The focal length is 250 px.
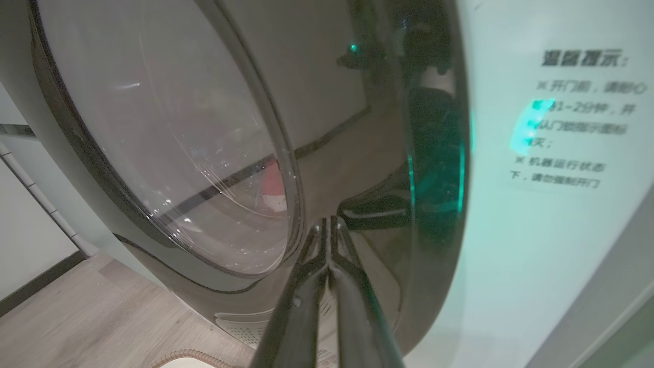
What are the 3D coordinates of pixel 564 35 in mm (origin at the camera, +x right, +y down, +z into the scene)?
(67, -42, 65)

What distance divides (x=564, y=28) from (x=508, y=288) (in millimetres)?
111

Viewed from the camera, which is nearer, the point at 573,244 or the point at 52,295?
the point at 573,244

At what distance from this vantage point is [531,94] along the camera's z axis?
7.6 cm

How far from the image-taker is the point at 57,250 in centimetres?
81.8

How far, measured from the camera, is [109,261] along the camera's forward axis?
86.8 cm

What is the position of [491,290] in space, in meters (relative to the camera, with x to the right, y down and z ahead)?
(0.084, 0.053, 0.124)

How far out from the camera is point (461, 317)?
14.4cm

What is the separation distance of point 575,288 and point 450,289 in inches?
2.08

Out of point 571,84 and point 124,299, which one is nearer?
point 571,84

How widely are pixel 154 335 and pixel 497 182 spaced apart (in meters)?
0.805

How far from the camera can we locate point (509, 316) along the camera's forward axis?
0.128 metres

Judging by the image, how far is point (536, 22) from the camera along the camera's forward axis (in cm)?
6.7

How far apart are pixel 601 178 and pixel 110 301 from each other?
1.031 meters

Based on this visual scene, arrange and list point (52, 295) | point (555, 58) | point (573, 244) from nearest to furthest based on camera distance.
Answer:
point (555, 58) < point (573, 244) < point (52, 295)

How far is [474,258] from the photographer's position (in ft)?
0.389

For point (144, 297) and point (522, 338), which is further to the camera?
point (144, 297)

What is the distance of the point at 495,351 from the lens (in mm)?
148

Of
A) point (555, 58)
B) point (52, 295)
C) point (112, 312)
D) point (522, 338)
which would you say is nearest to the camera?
point (555, 58)

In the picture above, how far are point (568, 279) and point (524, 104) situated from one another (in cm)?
8.1

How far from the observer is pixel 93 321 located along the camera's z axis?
0.661m

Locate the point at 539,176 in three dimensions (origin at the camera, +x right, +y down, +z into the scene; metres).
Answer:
(0.076, -0.003, 0.087)

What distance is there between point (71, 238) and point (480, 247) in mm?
1239
